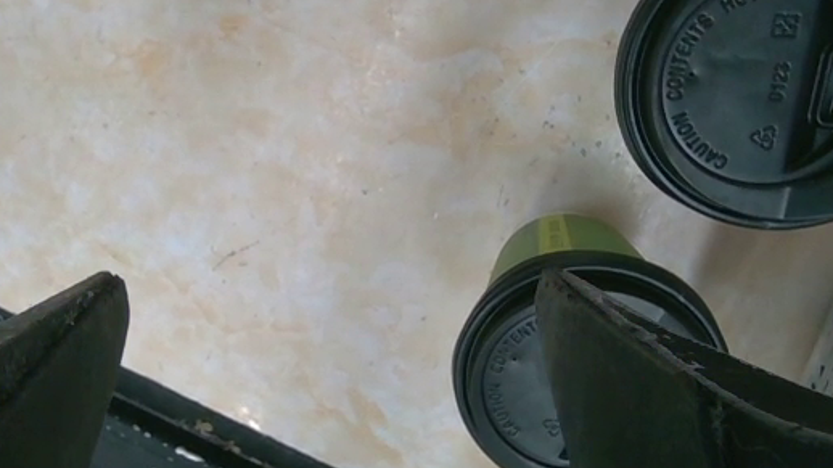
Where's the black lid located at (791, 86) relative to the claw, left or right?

From what I can see, right.

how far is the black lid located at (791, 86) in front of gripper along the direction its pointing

Roughly 64 millimetres ahead of the tips.

